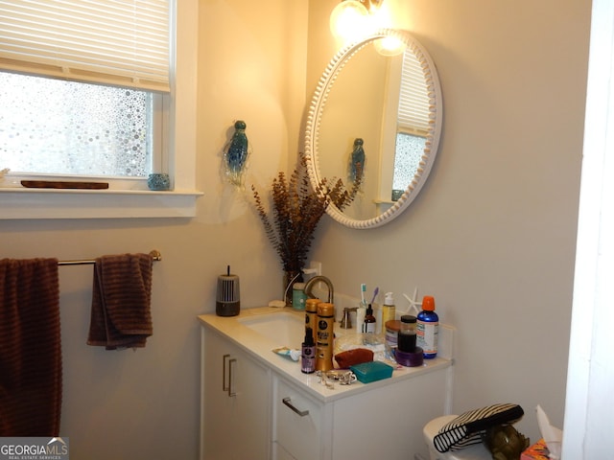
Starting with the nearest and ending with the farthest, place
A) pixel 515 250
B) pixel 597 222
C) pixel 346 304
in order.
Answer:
pixel 597 222 → pixel 515 250 → pixel 346 304

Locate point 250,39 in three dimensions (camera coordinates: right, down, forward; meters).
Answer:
(-0.24, -0.80, 1.97)

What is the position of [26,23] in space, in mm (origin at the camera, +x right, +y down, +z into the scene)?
(-918, -677, 1533)

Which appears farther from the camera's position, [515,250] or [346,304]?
[346,304]

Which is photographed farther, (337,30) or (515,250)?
(337,30)

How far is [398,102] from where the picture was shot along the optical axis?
1.61 meters

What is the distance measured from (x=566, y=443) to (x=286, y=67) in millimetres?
1946

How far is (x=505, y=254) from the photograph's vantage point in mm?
1332

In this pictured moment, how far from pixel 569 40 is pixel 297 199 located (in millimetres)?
1156

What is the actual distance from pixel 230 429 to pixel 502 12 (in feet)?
5.33

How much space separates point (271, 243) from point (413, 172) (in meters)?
0.80

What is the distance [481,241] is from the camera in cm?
139

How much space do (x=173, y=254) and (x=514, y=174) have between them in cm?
127

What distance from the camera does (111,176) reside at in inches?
69.7

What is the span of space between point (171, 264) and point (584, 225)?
169 cm

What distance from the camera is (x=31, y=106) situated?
1.62 meters

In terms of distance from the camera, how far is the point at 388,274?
67.4 inches

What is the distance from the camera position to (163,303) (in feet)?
6.08

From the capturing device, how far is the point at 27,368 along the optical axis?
4.99ft

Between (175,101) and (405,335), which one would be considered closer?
(405,335)

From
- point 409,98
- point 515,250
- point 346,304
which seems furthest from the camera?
point 346,304

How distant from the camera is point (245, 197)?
6.64 ft

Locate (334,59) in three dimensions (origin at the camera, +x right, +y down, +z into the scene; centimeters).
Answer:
(11, -68, 188)
